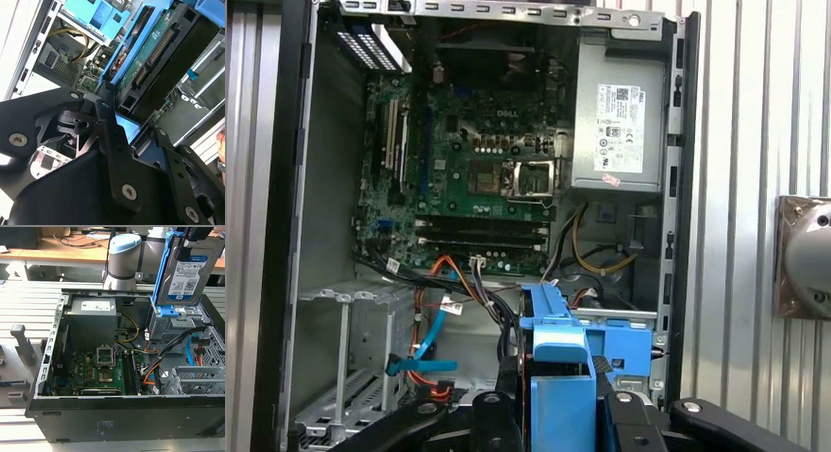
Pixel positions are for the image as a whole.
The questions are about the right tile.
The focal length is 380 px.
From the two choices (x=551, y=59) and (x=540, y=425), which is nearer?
(x=540, y=425)

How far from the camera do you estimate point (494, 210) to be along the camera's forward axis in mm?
469

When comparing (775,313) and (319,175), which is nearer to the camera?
(319,175)

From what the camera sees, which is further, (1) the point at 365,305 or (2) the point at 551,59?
(1) the point at 365,305

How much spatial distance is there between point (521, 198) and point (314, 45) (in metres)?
0.259

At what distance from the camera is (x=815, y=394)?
1.586 feet

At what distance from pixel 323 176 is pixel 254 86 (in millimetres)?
240

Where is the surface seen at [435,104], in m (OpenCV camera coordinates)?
(-0.115, -0.160, 0.472)

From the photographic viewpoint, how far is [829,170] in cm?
48.9

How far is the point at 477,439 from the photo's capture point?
0.088 meters

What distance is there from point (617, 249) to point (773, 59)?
1.087 feet

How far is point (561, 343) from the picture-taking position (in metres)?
0.127

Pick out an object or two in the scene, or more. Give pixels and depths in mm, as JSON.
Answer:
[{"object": "motherboard", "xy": [480, 160], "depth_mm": 470}, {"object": "disk", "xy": [561, 362], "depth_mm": 130}]

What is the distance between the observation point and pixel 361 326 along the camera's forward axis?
1.572ft

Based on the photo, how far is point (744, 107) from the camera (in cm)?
49.2

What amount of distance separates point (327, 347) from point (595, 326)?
11.96 inches

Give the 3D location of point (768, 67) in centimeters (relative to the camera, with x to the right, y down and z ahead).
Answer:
(32.1, -21.6, 49.3)

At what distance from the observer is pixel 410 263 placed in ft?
1.535
